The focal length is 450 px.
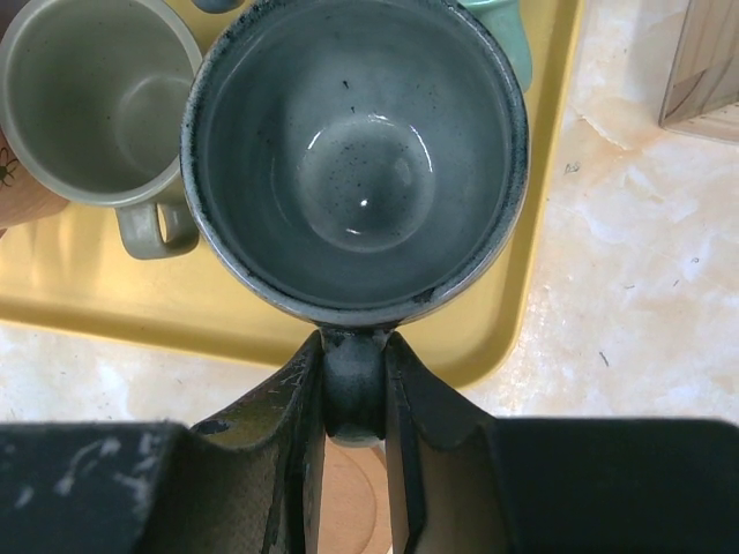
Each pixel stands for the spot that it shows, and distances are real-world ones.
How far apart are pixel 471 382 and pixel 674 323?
92mm

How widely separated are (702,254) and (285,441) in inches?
7.72

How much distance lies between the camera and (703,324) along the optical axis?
192 millimetres

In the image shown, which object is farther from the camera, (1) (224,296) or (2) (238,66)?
(1) (224,296)

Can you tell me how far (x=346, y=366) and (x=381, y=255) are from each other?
0.035 metres

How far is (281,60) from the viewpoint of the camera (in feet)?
0.381

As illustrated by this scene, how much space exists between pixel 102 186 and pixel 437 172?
0.353 ft

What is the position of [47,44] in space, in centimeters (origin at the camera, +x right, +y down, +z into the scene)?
(-9.8, -7.2, 13.7)

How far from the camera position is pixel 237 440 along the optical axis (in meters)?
0.067

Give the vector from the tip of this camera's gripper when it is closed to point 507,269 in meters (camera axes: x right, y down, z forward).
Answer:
(0.061, -0.025, 0.039)

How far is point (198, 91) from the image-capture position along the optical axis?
4.15 inches

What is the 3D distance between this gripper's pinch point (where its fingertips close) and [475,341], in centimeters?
6.5

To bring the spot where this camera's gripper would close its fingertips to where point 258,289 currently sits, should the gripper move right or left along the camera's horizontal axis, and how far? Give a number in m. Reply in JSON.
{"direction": "left", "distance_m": 0.023}

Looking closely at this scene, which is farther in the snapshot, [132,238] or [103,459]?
[132,238]

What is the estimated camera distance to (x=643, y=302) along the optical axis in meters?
0.191

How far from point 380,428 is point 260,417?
2.07 inches

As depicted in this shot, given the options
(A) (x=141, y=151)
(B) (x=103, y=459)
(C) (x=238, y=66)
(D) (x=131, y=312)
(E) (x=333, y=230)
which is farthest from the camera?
(D) (x=131, y=312)

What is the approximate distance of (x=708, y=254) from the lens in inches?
7.42

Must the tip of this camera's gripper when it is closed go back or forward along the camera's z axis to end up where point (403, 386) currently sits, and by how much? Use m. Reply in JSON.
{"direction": "back", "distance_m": 0.049}

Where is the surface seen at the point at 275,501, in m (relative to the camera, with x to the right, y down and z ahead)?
(-0.013, 0.031, 0.064)

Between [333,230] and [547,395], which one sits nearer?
[333,230]

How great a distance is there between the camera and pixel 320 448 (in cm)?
12.8

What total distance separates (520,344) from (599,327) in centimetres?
3.5

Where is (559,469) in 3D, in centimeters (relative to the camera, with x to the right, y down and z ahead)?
(1.4, 1.4, 3.3)

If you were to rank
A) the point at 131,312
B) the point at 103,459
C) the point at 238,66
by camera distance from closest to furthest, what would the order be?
the point at 103,459, the point at 238,66, the point at 131,312

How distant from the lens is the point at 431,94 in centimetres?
12.6

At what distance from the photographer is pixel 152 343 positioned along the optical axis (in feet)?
0.623
